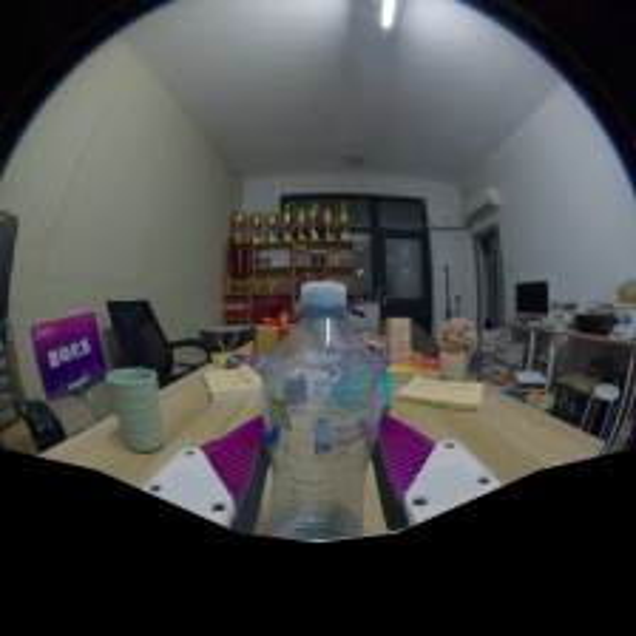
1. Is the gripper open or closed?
Open, around the bottle.
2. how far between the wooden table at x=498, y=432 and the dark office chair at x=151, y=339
6.0 feet
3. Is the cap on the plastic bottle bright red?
No, it's light blue.
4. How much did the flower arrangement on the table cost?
Can't tell from the photo.
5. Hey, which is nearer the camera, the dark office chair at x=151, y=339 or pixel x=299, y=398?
Pixel x=299, y=398
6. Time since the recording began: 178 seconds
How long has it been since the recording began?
It has been 178 seconds since the recording began.
